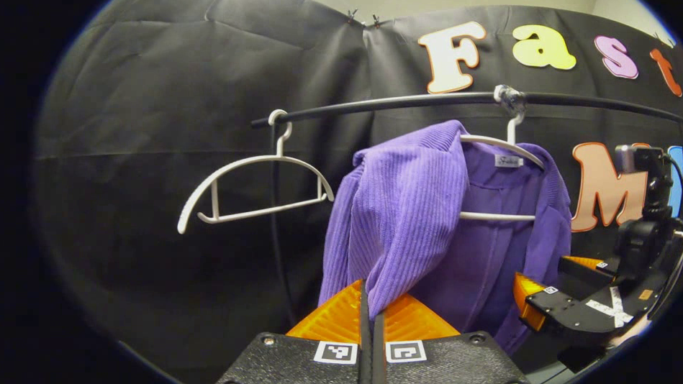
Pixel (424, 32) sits 0.687m from the camera.
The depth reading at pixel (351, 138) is 0.766m.
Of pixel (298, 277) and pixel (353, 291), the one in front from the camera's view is pixel (353, 291).
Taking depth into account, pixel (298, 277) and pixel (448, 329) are 0.606m apart.
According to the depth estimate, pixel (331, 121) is 0.698m from the camera.
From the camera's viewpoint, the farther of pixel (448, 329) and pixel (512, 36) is pixel (512, 36).
